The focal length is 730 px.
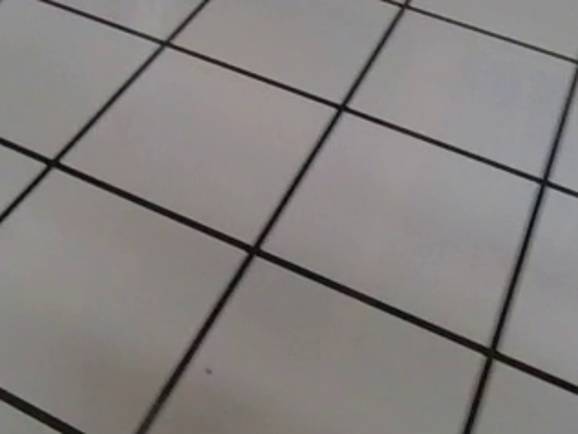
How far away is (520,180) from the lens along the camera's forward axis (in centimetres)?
34.2

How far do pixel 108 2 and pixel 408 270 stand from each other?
228mm

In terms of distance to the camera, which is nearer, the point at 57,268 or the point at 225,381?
the point at 225,381

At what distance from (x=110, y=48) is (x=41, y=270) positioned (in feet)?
0.473

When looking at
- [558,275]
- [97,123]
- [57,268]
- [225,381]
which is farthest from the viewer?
[97,123]

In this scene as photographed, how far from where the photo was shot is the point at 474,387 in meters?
0.269

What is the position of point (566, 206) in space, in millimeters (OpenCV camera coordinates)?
(123, -5, 335)

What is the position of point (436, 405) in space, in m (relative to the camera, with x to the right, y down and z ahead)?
(0.052, 0.067, 0.262)

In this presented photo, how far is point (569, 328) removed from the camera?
0.291 metres

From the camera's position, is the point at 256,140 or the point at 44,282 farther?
the point at 256,140

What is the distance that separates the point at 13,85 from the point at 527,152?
25.1 cm

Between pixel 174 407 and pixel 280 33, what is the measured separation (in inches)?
8.80

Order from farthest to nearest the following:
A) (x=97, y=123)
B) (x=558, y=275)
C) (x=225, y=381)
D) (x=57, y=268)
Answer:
(x=97, y=123)
(x=558, y=275)
(x=57, y=268)
(x=225, y=381)

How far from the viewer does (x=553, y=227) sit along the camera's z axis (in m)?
0.325

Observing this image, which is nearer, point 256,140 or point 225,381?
point 225,381

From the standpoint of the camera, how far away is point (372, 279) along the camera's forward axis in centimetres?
29.6

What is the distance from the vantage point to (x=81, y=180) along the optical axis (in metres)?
0.312

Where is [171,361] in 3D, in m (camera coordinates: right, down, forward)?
(-0.043, 0.053, 0.260)

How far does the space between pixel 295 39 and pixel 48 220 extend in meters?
0.173

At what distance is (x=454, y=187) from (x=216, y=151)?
109 millimetres

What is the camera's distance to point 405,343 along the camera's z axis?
0.278 m

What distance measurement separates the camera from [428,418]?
25.9 cm

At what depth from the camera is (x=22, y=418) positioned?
0.785 ft
